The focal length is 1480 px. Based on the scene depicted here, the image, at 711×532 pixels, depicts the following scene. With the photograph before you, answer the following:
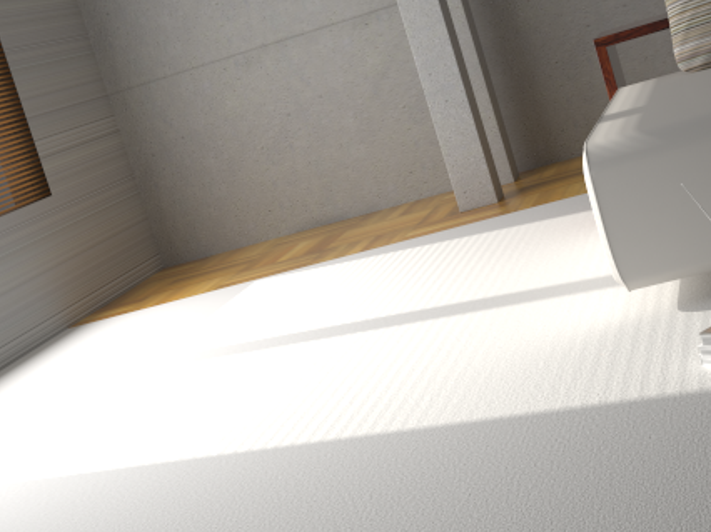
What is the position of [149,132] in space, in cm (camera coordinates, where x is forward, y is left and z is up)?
(869, 122, 79)

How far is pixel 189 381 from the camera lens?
5279 mm

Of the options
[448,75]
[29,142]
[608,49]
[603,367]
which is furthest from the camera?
[29,142]

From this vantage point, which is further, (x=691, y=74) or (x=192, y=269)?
(x=192, y=269)

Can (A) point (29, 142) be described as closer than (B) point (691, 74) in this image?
No

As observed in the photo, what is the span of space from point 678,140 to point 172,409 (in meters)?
1.90

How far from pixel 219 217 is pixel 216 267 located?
62 centimetres

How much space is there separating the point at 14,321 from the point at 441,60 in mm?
2430

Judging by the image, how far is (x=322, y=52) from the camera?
8.33 meters

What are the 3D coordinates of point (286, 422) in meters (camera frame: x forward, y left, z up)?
(4.26, 0.20, -0.45)

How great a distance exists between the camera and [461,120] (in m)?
7.27

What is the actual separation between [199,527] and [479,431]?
715mm

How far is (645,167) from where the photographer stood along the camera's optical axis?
4.09m

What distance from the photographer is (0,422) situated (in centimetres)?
558

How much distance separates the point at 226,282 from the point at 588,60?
91.4 inches

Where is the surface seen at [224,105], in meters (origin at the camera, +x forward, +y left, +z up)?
(8.55, 0.76, 0.93)

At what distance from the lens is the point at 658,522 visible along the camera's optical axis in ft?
8.89

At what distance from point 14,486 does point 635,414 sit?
2.05m

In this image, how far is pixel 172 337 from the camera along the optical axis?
20.7ft

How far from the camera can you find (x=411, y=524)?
310cm

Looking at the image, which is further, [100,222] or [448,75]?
[100,222]

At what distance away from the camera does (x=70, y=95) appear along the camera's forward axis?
8.24m

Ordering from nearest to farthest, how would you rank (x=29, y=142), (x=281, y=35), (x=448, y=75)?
(x=448, y=75)
(x=29, y=142)
(x=281, y=35)
